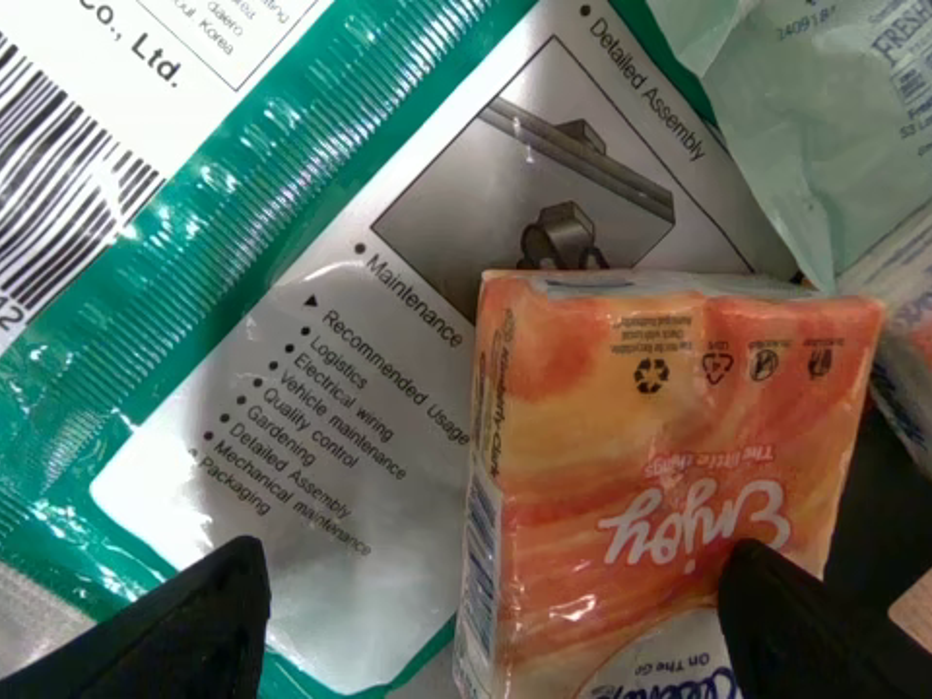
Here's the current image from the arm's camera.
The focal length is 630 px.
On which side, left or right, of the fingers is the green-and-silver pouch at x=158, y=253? left
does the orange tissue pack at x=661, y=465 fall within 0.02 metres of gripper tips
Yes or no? no
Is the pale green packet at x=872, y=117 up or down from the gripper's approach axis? up
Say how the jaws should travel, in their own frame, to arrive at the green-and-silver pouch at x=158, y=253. left: 0.047 metres, then up: 0.045 metres, then forward: 0.017 metres
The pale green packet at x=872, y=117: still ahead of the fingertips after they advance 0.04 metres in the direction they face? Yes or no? no
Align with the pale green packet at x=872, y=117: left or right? right
